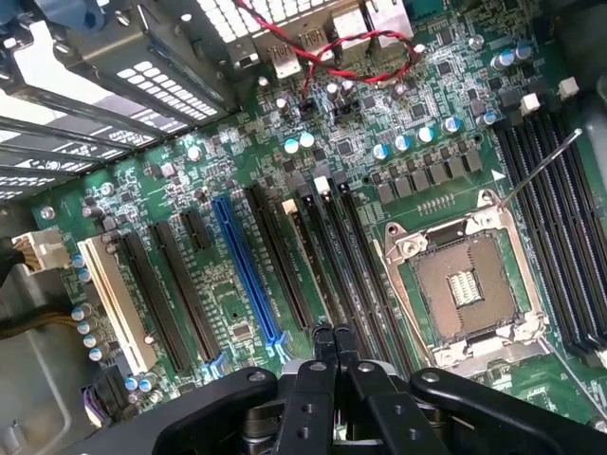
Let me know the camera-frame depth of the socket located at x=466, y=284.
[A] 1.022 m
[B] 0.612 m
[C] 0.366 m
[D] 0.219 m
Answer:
D
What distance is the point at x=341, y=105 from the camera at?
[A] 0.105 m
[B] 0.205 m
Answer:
B
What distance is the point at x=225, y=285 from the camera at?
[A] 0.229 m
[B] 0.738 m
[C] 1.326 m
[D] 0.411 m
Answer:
A
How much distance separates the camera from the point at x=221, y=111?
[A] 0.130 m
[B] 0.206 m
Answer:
B
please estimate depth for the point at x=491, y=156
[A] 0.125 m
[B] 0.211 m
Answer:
B
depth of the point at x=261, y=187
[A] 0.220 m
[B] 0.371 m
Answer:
A
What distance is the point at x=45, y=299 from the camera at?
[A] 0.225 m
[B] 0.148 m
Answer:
A
